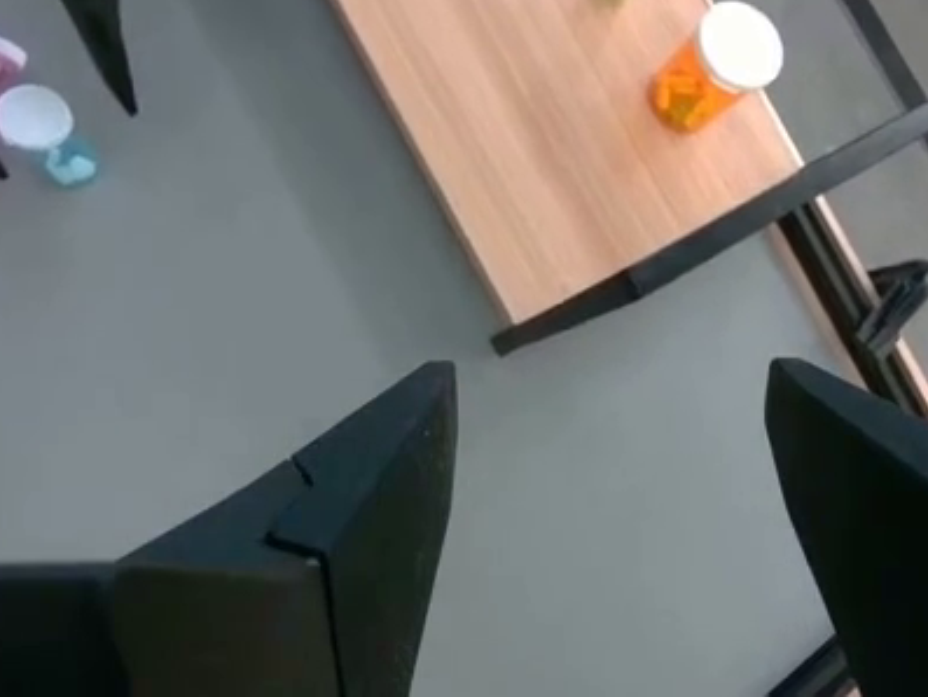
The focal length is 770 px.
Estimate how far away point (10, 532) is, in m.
0.32
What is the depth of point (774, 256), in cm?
46.7
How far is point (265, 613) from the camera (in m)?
0.05
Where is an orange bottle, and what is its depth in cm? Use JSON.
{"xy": [721, 66], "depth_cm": 35.6}
